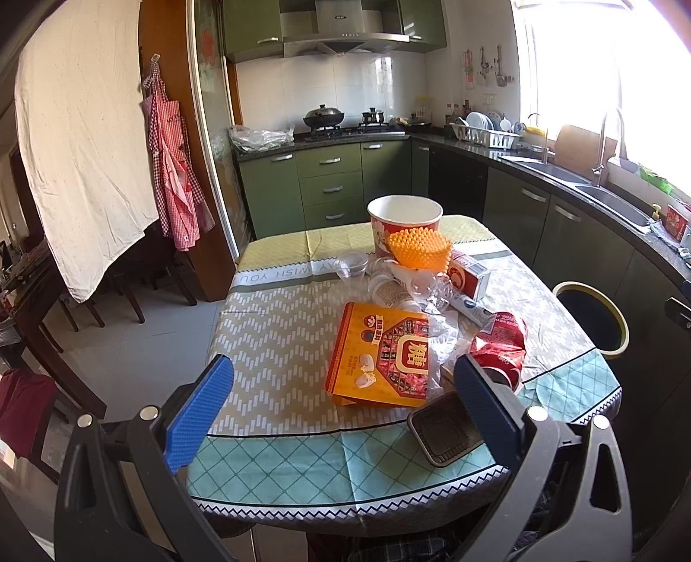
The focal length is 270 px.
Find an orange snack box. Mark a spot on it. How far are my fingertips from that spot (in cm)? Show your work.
Where the fingertips would meet: at (342, 353), depth ≈ 13.1 cm
Orange snack box: at (380, 359), depth ≈ 28.0 cm
Ahead = object depth − fingertip depth = 28.0 − 13.1 = 14.9 cm
Right of the fingertips ≈ 4.1 cm
Down from the fingertips ≈ 4.8 cm
Distance = √(ahead² + right² + down²) = √(14.9² + 4.1² + 4.8²) = 16.2 cm
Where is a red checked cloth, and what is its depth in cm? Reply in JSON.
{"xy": [181, 203], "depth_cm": 110.7}
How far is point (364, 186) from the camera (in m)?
1.935
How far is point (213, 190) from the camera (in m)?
1.179
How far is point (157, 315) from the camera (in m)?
1.542
